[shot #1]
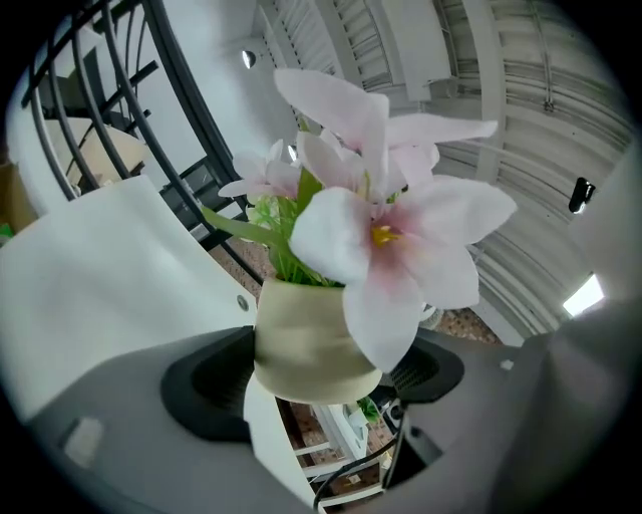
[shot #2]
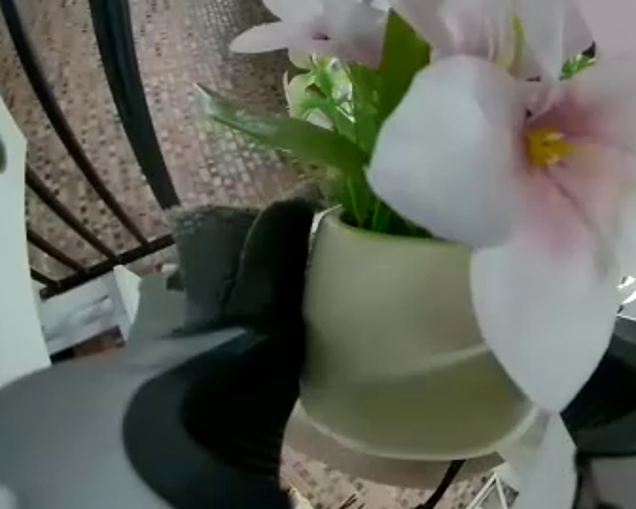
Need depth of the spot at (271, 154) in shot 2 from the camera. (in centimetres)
It's roughly 210 cm from the lens.
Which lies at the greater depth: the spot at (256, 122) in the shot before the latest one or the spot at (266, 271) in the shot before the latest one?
The spot at (256, 122) in the shot before the latest one is the farther one.
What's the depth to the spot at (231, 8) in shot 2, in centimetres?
I'd estimate 243 cm.
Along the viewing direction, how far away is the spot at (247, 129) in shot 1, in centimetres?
I'd estimate 381 cm.
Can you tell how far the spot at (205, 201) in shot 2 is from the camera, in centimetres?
It's 191 cm away.
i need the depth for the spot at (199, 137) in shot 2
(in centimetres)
The camera is 201 cm from the spot at (199, 137) in shot 2.
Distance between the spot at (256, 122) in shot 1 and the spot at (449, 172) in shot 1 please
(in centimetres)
Looks like 551 cm.
